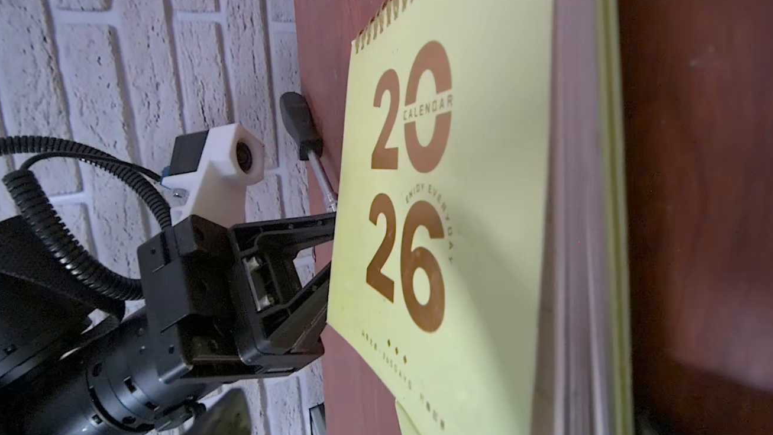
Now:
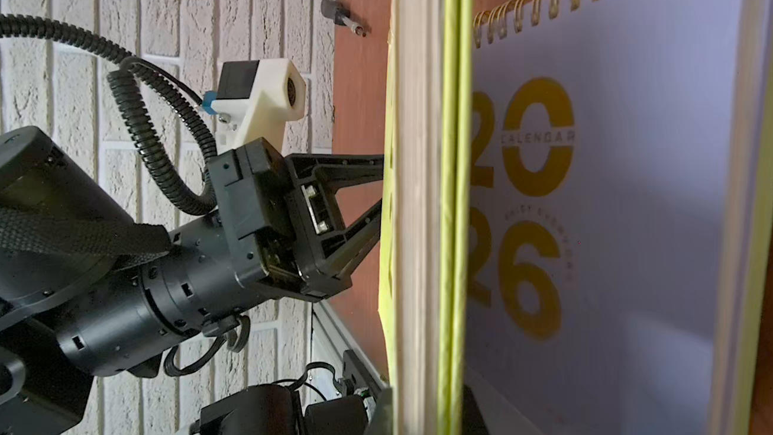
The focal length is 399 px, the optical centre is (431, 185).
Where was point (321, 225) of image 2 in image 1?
moved
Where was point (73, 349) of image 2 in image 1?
moved
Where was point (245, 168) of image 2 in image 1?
moved
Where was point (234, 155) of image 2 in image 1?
moved
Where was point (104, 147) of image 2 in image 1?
hidden
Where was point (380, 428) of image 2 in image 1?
on the gripper
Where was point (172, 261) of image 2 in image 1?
moved
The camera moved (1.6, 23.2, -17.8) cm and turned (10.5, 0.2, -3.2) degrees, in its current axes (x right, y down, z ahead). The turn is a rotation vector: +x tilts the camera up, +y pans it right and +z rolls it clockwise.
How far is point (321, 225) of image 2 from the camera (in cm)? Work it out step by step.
Match in image 1: it moved, so can't triangulate
Depth by eye ~ 23.0 cm
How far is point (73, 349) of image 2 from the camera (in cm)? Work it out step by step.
Match in image 1: it moved, so can't triangulate
Depth by eye ~ 19.9 cm
